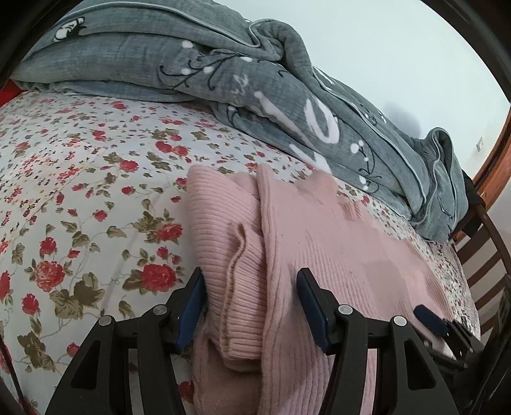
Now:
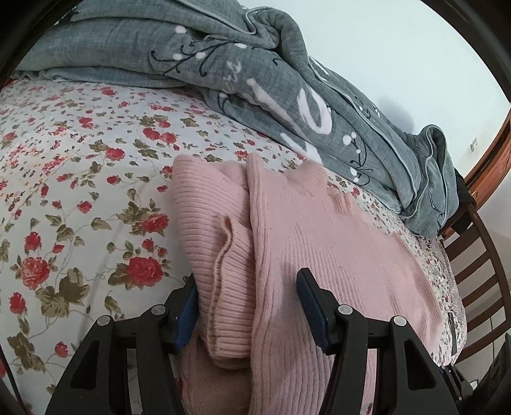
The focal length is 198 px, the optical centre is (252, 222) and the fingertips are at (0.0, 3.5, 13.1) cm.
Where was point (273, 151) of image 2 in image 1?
[282, 162]
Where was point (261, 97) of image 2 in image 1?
[269, 110]
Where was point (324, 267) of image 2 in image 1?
[334, 272]
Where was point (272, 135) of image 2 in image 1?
[281, 147]
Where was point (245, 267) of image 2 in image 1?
[257, 272]
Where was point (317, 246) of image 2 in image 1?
[327, 252]
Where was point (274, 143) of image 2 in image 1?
[283, 155]
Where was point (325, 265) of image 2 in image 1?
[335, 270]
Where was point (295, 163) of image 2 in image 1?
[305, 173]
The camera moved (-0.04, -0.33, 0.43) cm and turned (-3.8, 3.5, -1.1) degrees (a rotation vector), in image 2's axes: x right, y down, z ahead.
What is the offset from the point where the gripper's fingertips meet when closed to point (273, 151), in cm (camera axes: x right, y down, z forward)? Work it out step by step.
Match in image 1: (282, 162)
Lens distortion: small
With the camera's turn undone = (282, 162) rotated by (3.8, -3.5, 1.1) degrees = (272, 148)
Disparity in y = 148 − 151 = -3 px, too small to triangulate
Estimated depth ≈ 29.6 cm
Right of the camera ≈ 3.3 cm
Down from the camera ≈ -11.2 cm
Offset = (right, down, depth) − fingertips = (3.3, -11.2, 29.6) − (0.0, 3.5, 13.1) = (3.3, -14.7, 16.5) cm
Would closing now pinch that exact spot? no
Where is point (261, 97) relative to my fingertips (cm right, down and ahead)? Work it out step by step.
Match in image 1: (269, 110)
Lens distortion: too large to triangulate
Estimated depth ≈ 26.5 cm
Right of the camera ≈ 1.4 cm
Down from the camera ≈ -19.5 cm
Offset = (right, down, depth) − fingertips = (1.4, -19.5, 26.5) − (0.0, 3.5, 13.1) = (1.4, -23.0, 13.4) cm
Would closing now pinch that exact spot? no
